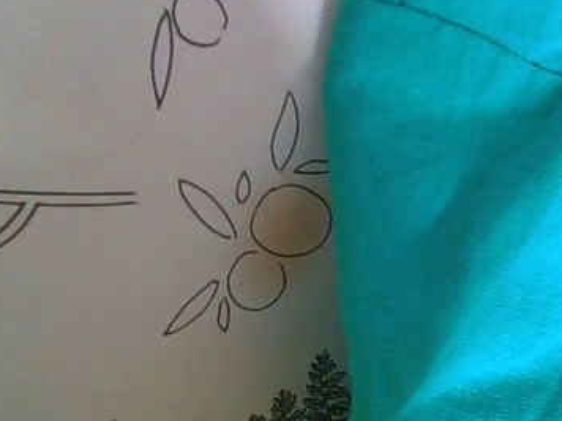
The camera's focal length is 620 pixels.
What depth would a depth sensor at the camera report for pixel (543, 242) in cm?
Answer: 10 centimeters
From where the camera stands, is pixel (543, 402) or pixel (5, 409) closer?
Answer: Pixel (5, 409)
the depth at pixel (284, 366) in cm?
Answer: 10 centimeters
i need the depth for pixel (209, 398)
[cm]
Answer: 9 centimeters
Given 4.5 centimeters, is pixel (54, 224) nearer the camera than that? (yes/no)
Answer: No
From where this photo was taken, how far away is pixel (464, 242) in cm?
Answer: 10 centimeters
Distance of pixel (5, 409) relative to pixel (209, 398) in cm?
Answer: 3 centimeters
